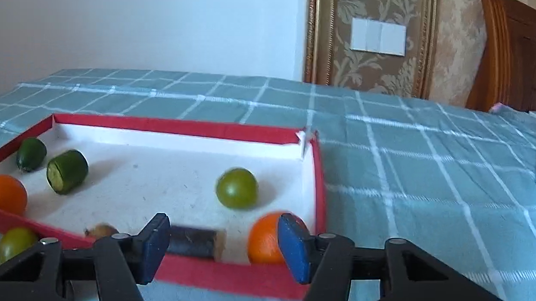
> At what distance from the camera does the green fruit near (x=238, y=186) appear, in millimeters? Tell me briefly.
The green fruit near (x=238, y=186) appears at a camera distance of 251 millimeters.
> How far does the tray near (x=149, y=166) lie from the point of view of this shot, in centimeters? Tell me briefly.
The tray near (x=149, y=166) is at a depth of 32.3 centimeters.
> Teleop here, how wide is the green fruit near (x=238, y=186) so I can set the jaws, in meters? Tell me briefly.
The green fruit near (x=238, y=186) is approximately 0.034 meters in width.
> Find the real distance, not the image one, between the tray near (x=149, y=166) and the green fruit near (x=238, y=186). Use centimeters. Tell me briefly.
Going straight from the tray near (x=149, y=166) to the green fruit near (x=238, y=186) covers 11.4 centimeters.
